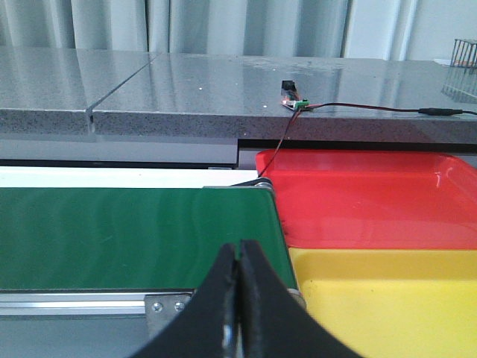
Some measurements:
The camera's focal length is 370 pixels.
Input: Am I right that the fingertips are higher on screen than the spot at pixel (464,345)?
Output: yes
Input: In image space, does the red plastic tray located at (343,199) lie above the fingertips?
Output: yes
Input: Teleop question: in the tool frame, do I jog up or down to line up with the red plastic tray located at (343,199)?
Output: down
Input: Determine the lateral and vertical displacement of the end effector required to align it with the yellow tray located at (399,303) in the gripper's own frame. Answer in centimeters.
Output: right 14.8 centimeters, then down 16.6 centimeters
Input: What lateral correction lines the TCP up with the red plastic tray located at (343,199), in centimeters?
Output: right 14.7 centimeters
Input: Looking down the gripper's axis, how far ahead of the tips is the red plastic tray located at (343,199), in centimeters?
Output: 37.7 centimeters
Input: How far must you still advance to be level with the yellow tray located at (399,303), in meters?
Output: 0.182 meters
